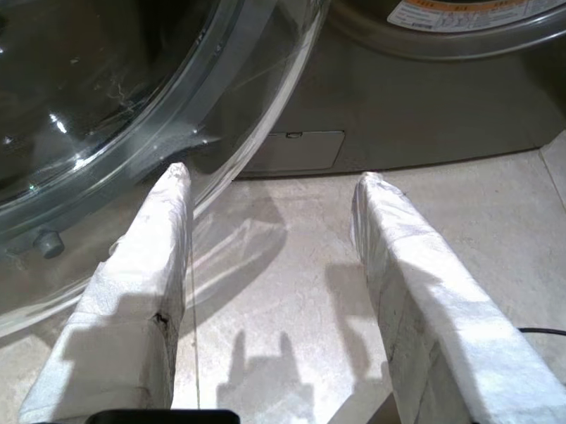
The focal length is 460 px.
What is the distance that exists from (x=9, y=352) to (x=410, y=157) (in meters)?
0.711

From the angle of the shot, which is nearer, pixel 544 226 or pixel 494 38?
pixel 494 38

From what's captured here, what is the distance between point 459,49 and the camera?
597 millimetres

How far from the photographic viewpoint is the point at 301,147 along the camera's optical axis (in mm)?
723

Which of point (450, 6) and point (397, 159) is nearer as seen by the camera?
point (450, 6)

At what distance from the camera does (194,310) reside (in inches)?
27.42

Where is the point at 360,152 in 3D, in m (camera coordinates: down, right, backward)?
(-0.098, 0.123, -0.763)

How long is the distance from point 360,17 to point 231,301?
1.430 ft

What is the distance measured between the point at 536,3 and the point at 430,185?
0.336 metres

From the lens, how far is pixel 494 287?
0.779 metres

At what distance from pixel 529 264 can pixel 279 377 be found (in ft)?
1.508

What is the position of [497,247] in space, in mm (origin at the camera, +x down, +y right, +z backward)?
(59, 356, -813)

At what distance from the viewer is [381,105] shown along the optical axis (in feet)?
2.160

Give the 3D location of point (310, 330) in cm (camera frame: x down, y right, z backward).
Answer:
(18.0, 3.9, -71.1)

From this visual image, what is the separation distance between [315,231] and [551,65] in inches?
15.93

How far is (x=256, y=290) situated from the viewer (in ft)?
2.379

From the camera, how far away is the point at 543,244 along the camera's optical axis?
0.826 meters

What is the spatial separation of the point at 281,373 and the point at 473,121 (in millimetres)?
486

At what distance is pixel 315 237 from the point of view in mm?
779

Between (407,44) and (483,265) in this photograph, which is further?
(483,265)

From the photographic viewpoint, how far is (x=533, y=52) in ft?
2.047
